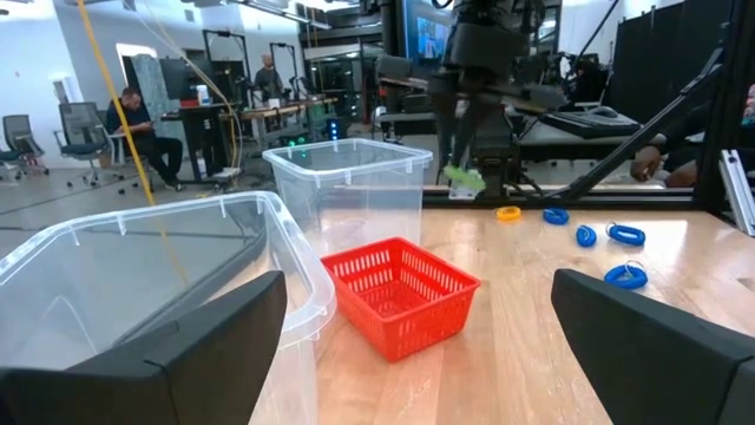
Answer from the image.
the red basket width estimate (m): 0.123
camera range to the red basket (m): 0.446
